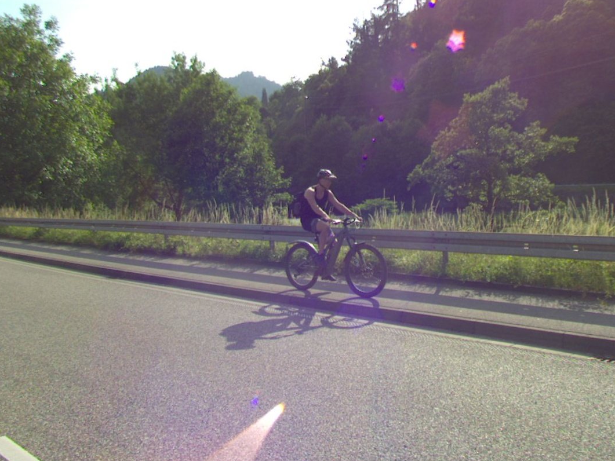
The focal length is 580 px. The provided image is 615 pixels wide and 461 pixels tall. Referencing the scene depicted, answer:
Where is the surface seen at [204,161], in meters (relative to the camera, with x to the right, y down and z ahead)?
(-7.25, -4.76, 41.33)

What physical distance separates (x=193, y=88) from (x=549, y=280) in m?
37.0

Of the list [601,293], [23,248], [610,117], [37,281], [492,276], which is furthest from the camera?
[610,117]

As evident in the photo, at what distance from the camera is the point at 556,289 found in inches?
289

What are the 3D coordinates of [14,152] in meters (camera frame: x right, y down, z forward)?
(-15.34, -4.02, 31.14)

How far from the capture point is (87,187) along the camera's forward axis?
33508 millimetres

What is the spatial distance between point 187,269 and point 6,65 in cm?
2578

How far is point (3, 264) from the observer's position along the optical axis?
51.9 ft

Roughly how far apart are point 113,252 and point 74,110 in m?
19.1

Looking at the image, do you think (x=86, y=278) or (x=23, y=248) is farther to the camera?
(x=23, y=248)

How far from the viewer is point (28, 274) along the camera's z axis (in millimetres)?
13485

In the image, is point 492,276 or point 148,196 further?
point 148,196

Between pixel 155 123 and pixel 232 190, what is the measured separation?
11643 millimetres

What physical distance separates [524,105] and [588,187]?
167 ft

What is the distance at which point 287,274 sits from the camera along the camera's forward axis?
30.1 ft

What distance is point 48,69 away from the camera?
31.2 meters

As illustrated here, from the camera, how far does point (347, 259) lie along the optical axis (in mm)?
8293

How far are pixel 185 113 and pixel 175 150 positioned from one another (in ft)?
8.70

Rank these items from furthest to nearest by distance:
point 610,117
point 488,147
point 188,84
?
point 610,117, point 188,84, point 488,147

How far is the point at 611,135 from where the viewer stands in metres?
76.7

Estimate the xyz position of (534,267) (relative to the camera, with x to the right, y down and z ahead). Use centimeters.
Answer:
(317, 50, 795)

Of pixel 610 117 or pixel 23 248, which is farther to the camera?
pixel 610 117

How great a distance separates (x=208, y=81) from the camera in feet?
135
